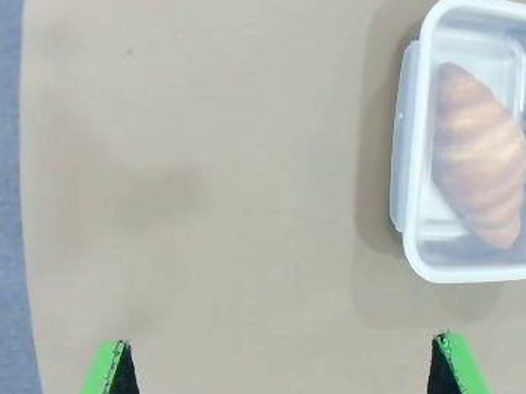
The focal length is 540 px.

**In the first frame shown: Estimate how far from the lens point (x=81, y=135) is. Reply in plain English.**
36 cm, roughly.

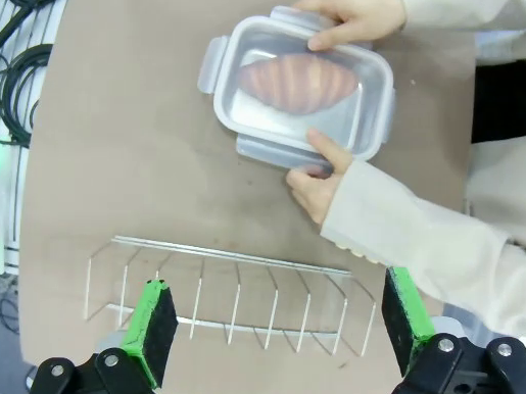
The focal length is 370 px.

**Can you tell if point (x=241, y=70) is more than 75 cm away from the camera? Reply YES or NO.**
NO

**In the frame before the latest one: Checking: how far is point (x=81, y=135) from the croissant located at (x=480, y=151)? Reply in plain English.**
Roughly 30 cm.

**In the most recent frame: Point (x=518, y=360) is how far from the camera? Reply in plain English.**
Approximately 7 cm.

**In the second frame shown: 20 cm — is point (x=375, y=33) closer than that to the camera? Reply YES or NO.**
NO

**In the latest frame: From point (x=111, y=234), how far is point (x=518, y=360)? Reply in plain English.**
It's about 45 cm.

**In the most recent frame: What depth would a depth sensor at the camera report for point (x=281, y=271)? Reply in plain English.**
Roughly 46 cm from the viewpoint.

